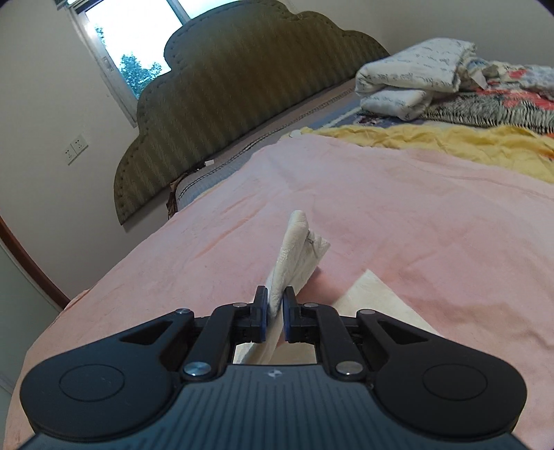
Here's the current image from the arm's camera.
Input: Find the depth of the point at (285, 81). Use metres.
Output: 1.33
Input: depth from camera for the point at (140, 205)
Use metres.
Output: 1.29
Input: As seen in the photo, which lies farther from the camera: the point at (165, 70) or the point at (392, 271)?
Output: point at (165, 70)
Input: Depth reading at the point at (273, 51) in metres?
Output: 1.24
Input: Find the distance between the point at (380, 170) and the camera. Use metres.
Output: 0.38
